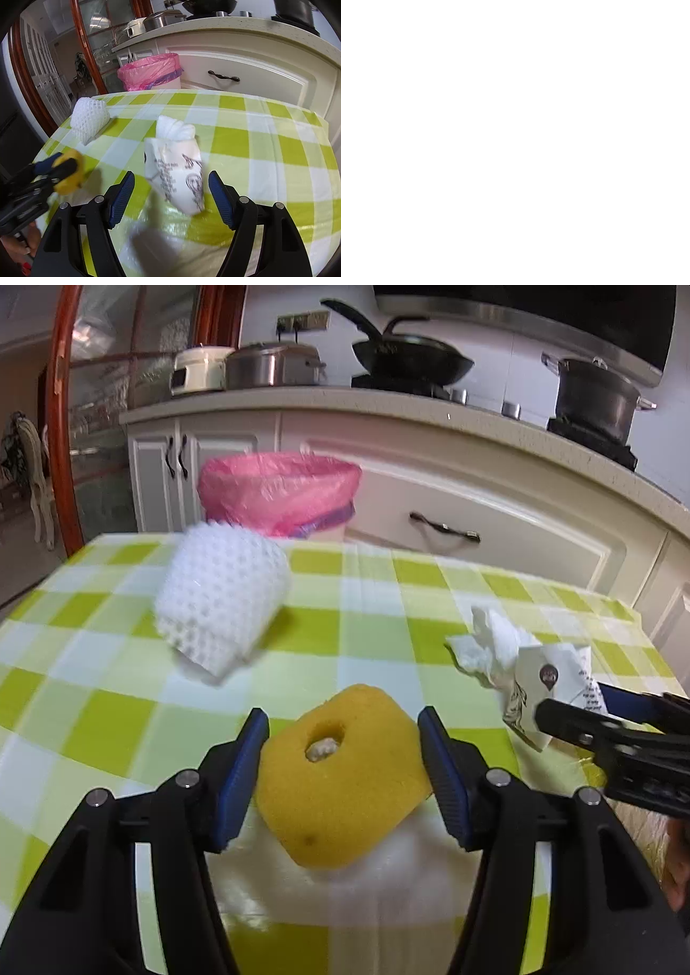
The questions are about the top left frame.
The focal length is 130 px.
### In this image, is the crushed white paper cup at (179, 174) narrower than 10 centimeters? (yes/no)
Yes.

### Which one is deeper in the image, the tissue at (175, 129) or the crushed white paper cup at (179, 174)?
The tissue.

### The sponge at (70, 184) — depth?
Roughly 12.4 centimeters.

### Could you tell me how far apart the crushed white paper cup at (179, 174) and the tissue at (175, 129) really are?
Roughly 7.0 centimeters.

